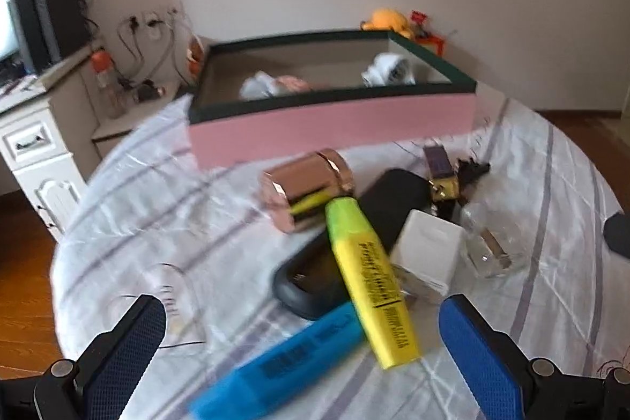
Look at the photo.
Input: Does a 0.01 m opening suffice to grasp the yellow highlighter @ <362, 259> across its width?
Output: No.
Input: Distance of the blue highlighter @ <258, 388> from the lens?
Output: 0.133 m.
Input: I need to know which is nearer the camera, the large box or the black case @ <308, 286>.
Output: The black case.
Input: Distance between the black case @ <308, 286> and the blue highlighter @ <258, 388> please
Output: 0.064 m.
